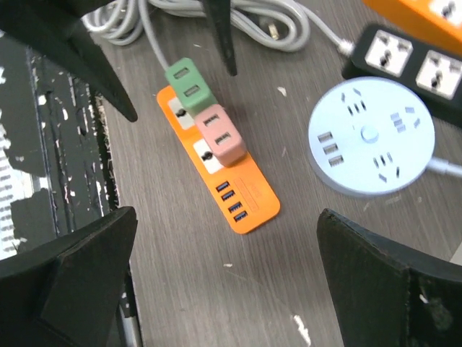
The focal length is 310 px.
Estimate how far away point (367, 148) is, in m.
0.275
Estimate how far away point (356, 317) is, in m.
0.103
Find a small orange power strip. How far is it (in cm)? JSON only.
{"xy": [243, 194], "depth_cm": 28.0}
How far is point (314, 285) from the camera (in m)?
0.292
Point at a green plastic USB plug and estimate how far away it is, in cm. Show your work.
Position in the image: (194, 94)
Edge pixels: (175, 63), (203, 110)
Span in the image = √((203 − 175)² + (110 − 63)²) = 55 px
True span ≈ 4.5 cm
Distance = focal length × true span / span in the image = 310 × 4.5 / 55 = 25.4 cm
